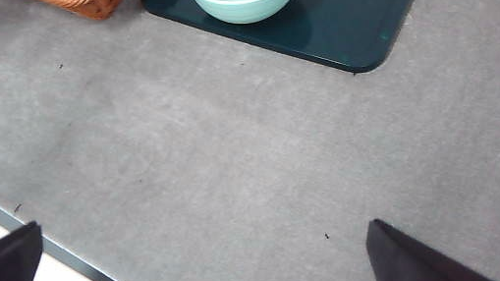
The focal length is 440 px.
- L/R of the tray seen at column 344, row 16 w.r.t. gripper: Right
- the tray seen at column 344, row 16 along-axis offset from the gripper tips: 0.332 metres
